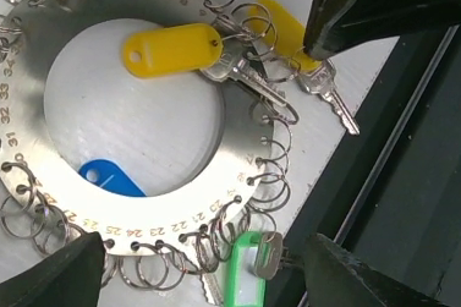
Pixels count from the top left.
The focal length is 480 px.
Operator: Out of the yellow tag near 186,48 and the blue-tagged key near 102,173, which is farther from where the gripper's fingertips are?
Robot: yellow tag
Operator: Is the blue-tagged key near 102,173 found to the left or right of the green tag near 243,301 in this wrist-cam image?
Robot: left
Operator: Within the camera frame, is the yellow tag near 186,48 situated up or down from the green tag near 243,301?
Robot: up
